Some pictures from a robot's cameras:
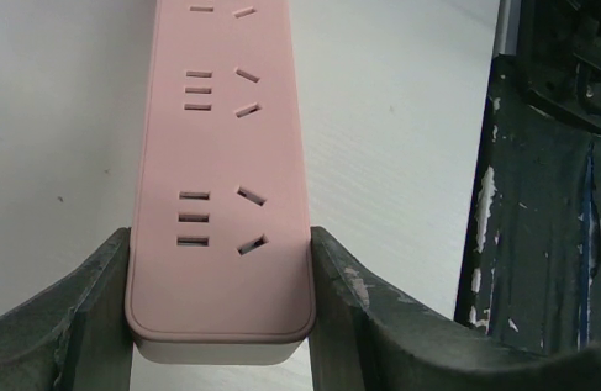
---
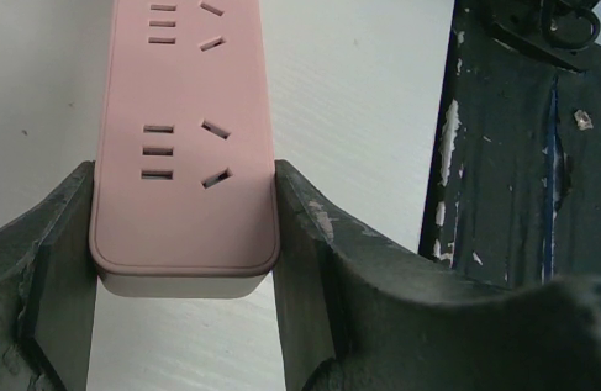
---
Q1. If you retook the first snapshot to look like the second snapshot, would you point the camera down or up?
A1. down

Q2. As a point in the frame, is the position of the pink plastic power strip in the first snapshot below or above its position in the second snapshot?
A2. below

